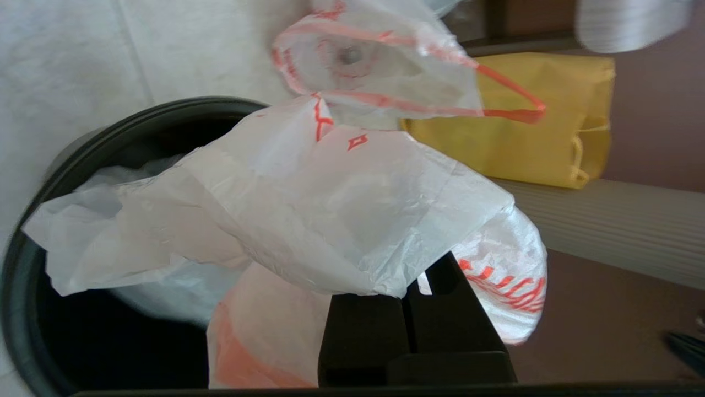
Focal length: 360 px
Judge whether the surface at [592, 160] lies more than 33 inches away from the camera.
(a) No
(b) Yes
a
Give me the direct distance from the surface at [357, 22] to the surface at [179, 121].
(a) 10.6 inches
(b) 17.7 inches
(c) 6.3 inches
a
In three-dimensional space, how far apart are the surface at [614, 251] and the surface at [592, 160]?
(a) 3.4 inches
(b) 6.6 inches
b
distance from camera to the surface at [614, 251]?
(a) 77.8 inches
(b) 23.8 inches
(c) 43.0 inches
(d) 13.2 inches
b
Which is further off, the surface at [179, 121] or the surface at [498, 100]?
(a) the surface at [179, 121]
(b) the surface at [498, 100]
b
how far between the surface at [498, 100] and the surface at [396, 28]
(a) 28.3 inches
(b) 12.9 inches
b
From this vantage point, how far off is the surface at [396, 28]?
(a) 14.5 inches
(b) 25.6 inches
a
